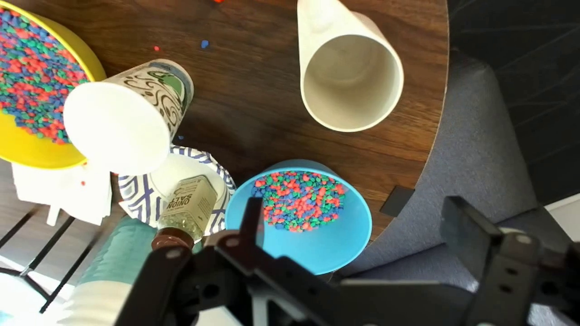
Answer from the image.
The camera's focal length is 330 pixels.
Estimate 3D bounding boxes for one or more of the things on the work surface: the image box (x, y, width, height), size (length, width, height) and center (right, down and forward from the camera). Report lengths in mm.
white plastic cup: [63, 59, 130, 116], [85, 83, 114], [-142, -58, 326] mm

